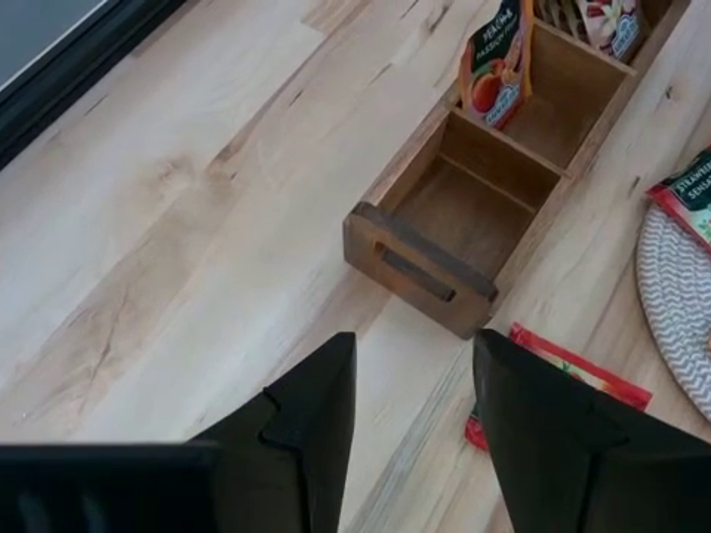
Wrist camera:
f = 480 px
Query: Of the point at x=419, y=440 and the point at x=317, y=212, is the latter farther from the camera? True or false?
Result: true
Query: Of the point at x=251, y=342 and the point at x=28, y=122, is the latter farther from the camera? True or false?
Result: true
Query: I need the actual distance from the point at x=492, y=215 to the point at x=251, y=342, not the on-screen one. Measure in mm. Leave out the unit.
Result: 145
